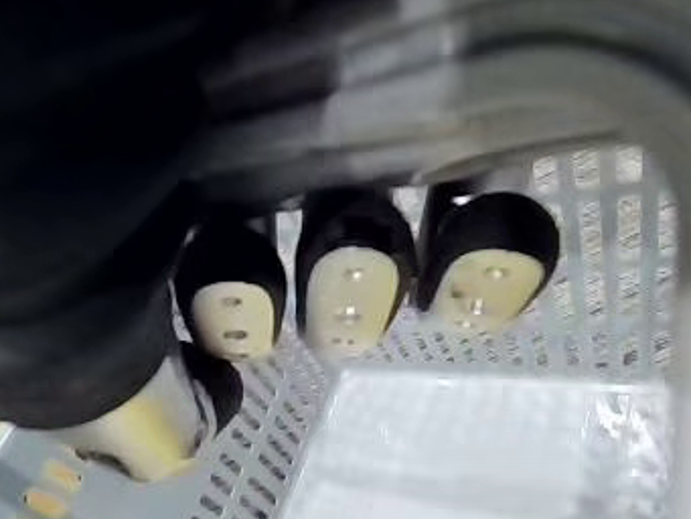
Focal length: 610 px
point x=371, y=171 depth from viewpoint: 2.7 in
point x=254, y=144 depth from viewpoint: 2.6 in
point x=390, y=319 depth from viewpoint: 4.1 in
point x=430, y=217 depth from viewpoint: 4.1 in
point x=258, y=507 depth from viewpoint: 12.9 in
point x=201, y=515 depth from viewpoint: 11.5 in
